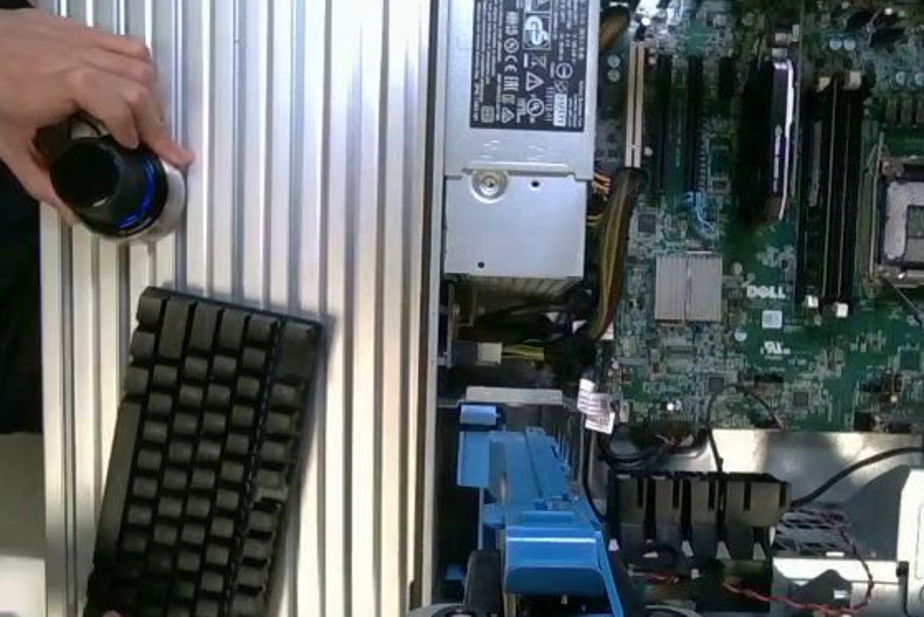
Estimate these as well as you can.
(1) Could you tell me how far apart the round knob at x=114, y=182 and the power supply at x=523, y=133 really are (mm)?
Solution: 272 millimeters
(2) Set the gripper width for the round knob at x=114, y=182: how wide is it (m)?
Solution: 0.056 meters
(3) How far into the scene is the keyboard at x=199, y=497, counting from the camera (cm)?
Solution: 43.4 centimeters
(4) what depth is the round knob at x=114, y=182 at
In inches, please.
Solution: 15.7 inches
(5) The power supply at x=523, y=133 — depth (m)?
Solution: 0.287 meters
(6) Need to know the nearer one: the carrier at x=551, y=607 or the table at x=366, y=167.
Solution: The carrier
